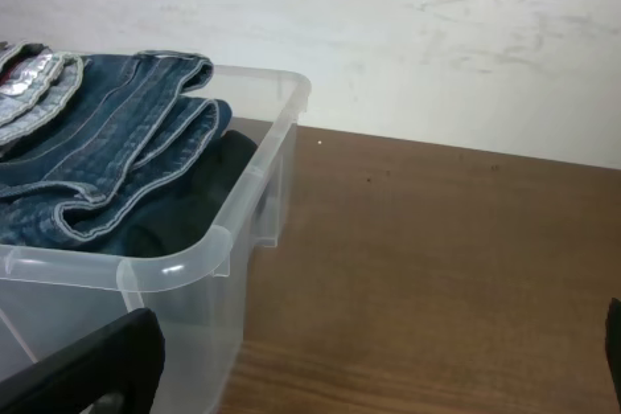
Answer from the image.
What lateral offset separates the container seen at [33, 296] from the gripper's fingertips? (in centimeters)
Left by 14.3cm
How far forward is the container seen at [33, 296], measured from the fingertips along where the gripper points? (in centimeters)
7.1cm
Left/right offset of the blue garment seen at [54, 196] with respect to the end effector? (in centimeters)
Left by 16.1cm
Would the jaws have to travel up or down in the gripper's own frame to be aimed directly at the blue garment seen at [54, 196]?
Down
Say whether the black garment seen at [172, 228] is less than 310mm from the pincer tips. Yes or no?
Yes
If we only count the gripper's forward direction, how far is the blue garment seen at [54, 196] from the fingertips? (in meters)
0.121m
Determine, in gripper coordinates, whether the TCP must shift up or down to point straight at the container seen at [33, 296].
Down
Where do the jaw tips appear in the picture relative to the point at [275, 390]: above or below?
Above
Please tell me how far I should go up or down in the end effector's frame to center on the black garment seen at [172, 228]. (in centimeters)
Down by 6.2cm
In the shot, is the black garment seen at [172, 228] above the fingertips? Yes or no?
Yes
